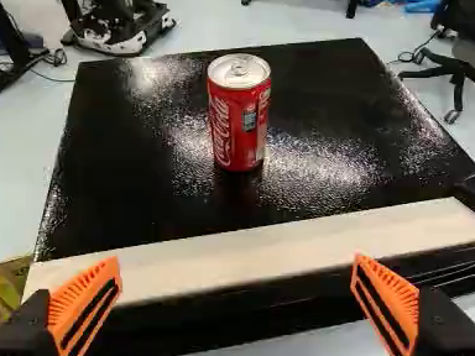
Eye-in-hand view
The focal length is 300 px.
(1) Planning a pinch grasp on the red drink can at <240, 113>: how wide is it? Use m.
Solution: 0.055 metres
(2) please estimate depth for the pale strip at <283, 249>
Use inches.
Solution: 10.6 inches
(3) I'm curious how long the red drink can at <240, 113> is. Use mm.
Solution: 114 millimetres
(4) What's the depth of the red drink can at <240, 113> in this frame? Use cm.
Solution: 26.2 centimetres
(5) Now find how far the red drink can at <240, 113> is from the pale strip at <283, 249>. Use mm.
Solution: 128 millimetres
